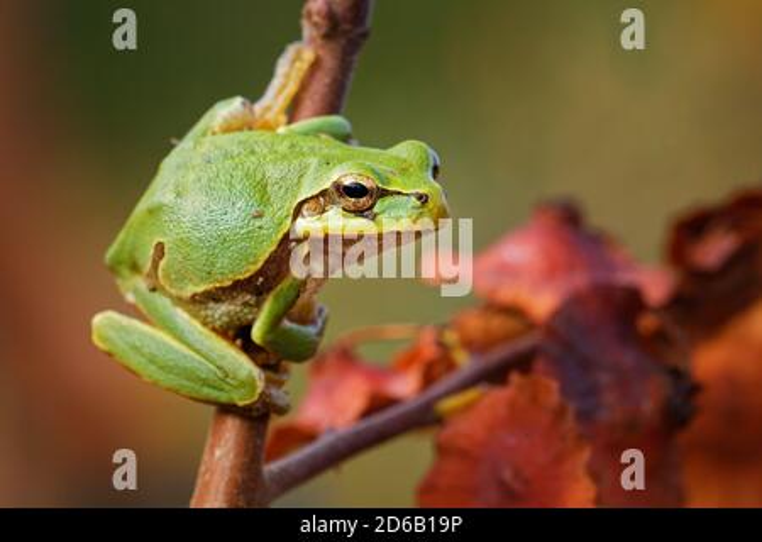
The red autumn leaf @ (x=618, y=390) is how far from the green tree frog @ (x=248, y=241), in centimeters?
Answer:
approximately 4.9 cm
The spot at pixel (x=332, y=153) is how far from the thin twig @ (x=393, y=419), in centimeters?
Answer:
approximately 3.5 cm
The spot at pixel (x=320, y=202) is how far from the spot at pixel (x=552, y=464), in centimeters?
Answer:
approximately 3.9 cm
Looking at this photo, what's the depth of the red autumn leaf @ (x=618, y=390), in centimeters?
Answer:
approximately 20.4 cm
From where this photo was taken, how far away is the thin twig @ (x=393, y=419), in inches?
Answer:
approximately 7.8 in
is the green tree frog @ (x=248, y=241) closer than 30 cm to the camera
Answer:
yep
